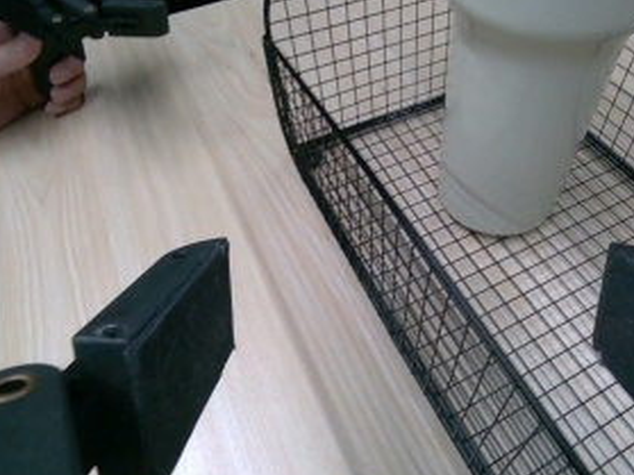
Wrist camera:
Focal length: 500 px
| depth at the tumbler seen at (532, 82) (inches) | 8.3 |
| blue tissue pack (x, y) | not found |
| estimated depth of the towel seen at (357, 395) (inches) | towel not visible |
| point (269, 442) camera distance (inches) | 9.9 |
